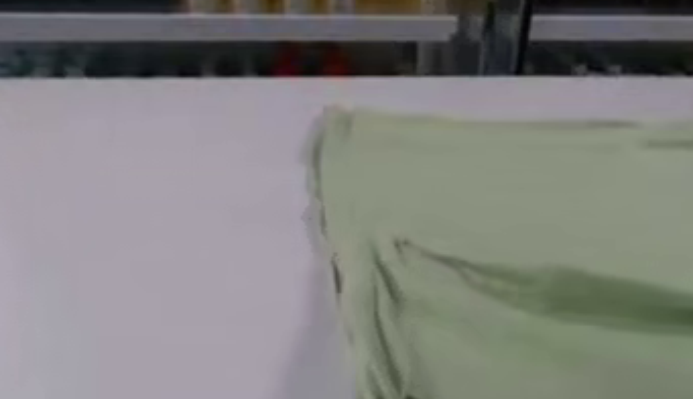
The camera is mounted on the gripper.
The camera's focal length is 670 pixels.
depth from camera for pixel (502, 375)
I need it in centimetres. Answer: about 27.3 centimetres
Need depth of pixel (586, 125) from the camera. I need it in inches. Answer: about 19.6 inches
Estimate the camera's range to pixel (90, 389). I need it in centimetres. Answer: about 25.6 centimetres
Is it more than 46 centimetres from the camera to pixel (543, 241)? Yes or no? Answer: no
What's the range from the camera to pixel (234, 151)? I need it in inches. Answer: about 17.7 inches
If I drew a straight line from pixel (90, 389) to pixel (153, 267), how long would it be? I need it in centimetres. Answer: about 8.4 centimetres
